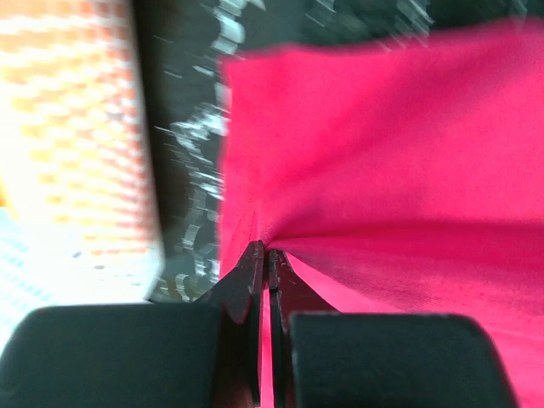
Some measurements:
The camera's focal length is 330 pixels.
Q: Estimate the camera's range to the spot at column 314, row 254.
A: 15.8 cm
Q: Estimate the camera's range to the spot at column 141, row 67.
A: 20.1 cm
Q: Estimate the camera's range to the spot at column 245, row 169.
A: 17.4 cm
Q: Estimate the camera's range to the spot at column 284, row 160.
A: 15.6 cm
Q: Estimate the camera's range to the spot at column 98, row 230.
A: 18.3 cm
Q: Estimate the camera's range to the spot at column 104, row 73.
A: 16.2 cm
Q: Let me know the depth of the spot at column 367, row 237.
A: 14.9 cm
